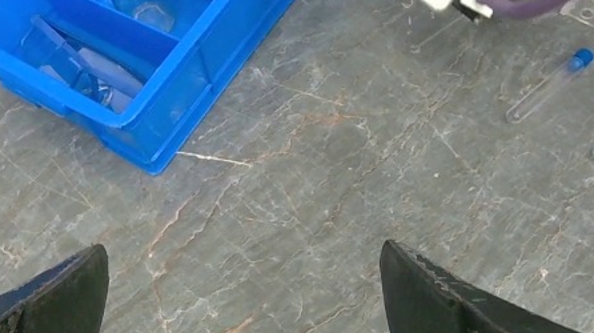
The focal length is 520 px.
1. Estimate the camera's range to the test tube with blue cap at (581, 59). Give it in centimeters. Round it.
40 cm
